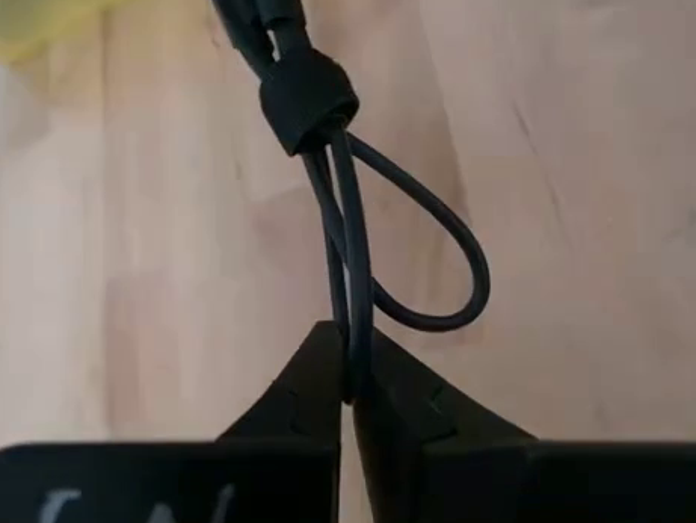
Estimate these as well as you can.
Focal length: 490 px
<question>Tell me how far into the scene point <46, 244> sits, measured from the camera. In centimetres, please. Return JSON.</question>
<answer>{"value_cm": 27}</answer>
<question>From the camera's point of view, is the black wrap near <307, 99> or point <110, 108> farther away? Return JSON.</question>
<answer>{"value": "point <110, 108>"}</answer>
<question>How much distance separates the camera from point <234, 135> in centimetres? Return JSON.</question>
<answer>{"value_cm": 24}</answer>
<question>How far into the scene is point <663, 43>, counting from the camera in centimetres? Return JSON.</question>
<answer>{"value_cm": 18}</answer>
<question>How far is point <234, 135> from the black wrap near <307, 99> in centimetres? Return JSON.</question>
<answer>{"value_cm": 15}</answer>
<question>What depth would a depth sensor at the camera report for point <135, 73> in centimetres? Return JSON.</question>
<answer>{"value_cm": 27}</answer>
